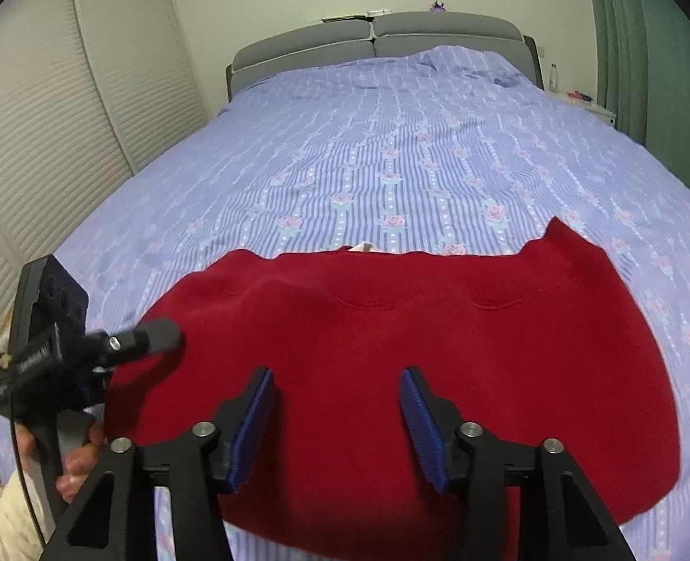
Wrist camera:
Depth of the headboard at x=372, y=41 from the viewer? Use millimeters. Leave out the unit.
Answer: 1249
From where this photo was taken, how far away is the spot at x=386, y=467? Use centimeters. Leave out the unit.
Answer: 10
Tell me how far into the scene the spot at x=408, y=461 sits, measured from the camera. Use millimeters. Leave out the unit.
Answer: 100
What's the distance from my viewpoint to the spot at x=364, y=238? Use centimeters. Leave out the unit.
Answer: 27
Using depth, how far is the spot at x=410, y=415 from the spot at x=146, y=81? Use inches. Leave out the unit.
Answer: 86
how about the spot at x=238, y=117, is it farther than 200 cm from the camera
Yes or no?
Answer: no
